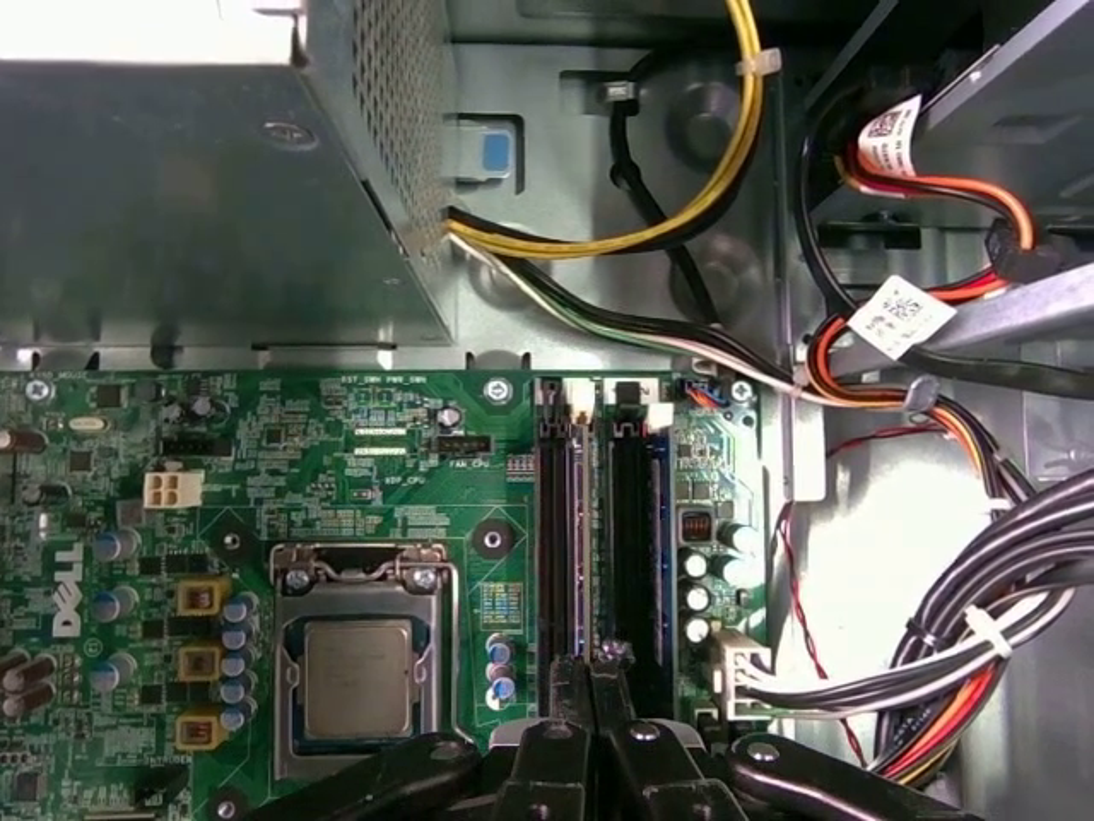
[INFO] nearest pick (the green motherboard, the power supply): power supply
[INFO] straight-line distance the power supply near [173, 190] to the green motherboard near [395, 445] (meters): 0.12
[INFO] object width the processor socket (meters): 0.03
